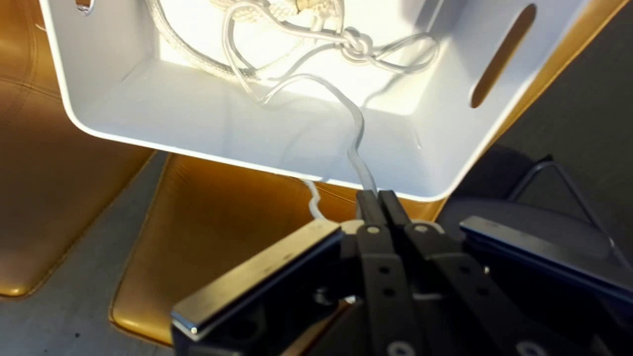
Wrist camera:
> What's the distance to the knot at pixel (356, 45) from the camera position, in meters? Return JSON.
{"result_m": 0.438}
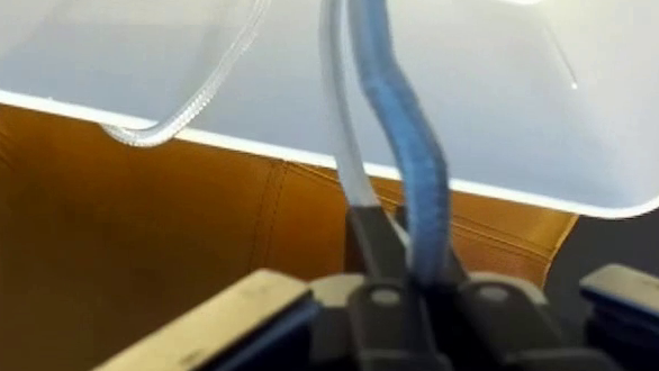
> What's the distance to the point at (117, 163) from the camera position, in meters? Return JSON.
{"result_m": 0.491}
